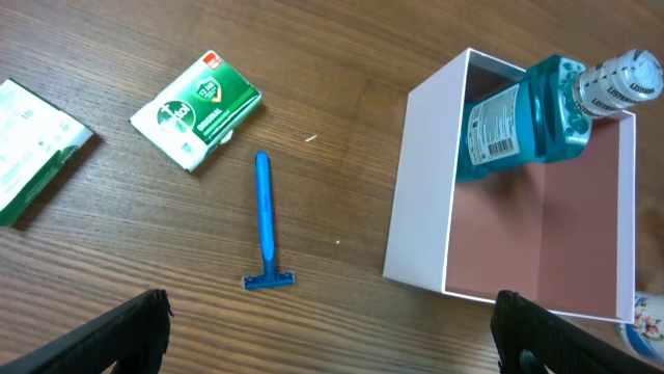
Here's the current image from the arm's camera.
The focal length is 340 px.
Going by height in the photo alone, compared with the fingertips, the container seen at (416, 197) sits higher.
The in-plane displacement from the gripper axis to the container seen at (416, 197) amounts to 7.2 cm right and 6.2 cm down.
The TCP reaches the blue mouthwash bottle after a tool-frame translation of 14.6 cm right, 0.5 cm up and 18.8 cm forward.
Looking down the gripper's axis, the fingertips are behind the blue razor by 16.4 cm.
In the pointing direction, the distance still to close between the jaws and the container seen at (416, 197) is 18.2 cm.
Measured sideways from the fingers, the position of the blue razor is 5.2 cm left.
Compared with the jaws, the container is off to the right.
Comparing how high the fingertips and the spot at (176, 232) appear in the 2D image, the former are lower.
